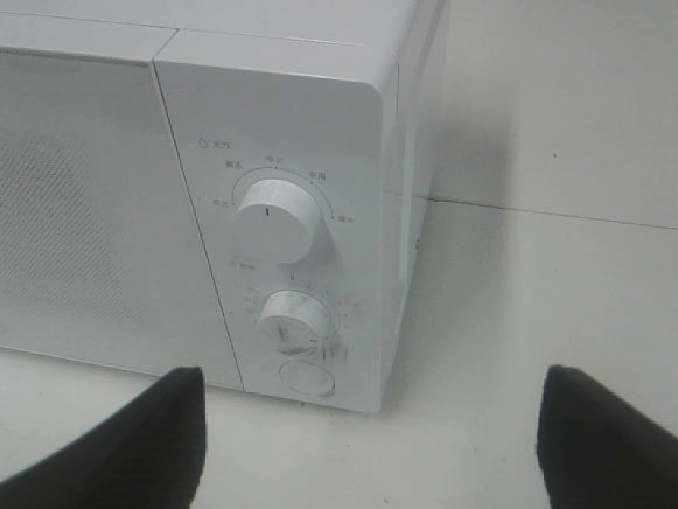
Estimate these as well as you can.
(1) If an object at the centre and the microwave at (x=216, y=164) were listed from left to right, would the microwave at (x=216, y=164) be listed after or before the centre object?
[A] after [B] before
Solution: B
(2) With y growing downward, would a filter keeping objects whose y is smaller than the y of the numbered dial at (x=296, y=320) keep the round button at (x=278, y=216)?
[A] yes [B] no
Solution: A
